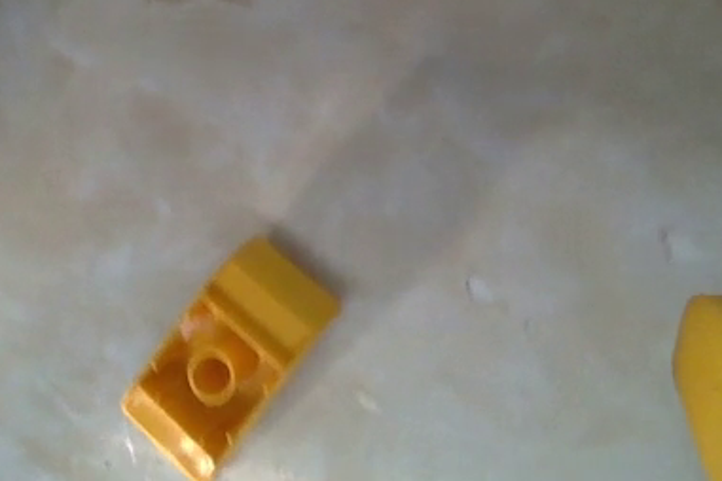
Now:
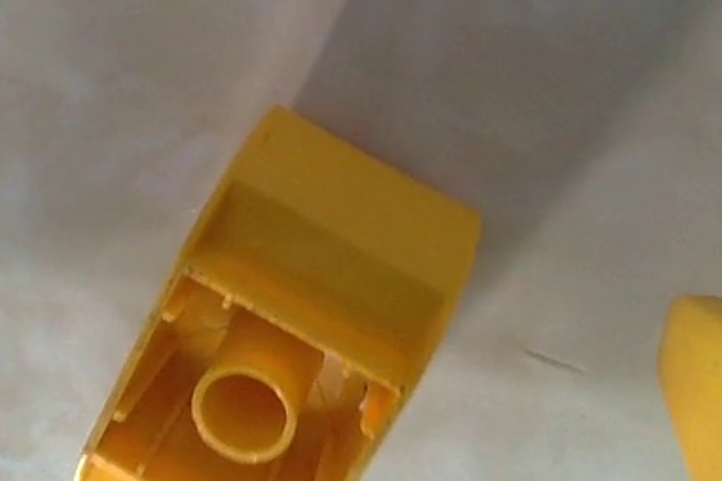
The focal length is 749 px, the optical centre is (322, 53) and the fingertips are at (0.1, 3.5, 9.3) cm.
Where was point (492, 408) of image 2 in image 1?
[340, 420]
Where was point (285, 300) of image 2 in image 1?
[242, 323]
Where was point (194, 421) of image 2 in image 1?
[187, 376]
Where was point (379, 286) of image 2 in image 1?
[285, 323]
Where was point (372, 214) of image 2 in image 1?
[288, 290]
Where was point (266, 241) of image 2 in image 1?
[239, 293]
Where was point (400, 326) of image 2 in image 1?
[291, 343]
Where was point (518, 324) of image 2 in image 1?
[358, 373]
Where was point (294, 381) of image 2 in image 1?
[239, 364]
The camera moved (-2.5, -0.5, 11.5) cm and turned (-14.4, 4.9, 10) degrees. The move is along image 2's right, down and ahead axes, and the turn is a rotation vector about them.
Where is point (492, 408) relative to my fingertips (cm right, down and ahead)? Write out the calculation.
In image 1: (340, 420)
Lens distortion: small
Without the rotation = (340, 420) rotated by (14.4, -4.9, -10) degrees = (320, 206)
Disparity in y = 206 - 408 = -202 px
Pixels from centre = 206 - 53 = 153 px
Depth = (focal length * move down - pixels from centre * move ahead) / disparity = (749 * (-0.5) - 153 * 11.5) / (-202) = (-374.5 - 1759.5) / (-202) = -2134 / (-202) = 10.6 cm
Right of the camera = (x - centre x) * depth / focal length = (492 - 322) * 10.6 / 749 = 2.4 cm
Down from the camera = (y - centre y) * depth / focal length = (408 - 53) * 10.6 / 749 = 5.0 cm
From the fingertips = (right, down, depth) - fingertips = (2.4, 5.0, 10.6) - (0.1, 3.5, 9.3) = (2.3, 1.5, 1.3) cm
Between the fingers? no
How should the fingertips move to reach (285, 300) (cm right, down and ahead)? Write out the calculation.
In image 1: (242, 323)
Lens distortion: small
Without the rotation = (242, 323) rotated by (14.4, -4.9, -10) degrees = (213, 141)
Disparity in y = 141 - 300 = -159 px
Pixels from centre = 141 - 53 = 88 px
Depth = (focal length * move down - pixels from centre * move ahead) / disparity = (749 * (-0.5) - 88 * 11.5) / (-159) = (-374.5 - 1012) / (-159) = -1386.5 / (-159) = 8.7 cm
Right of the camera = (x - centre x) * depth / focal length = (285 - 322) * 8.7 / 749 = -0.4 cm
Down from the camera = (y - centre y) * depth / focal length = (300 - 53) * 8.7 / 749 = 2.9 cm
From the fingertips = (right, down, depth) - fingertips = (-0.4, 2.9, 8.7) - (0.1, 3.5, 9.3) = (-0.5, -0.6, -0.6) cm
Between the fingers? yes
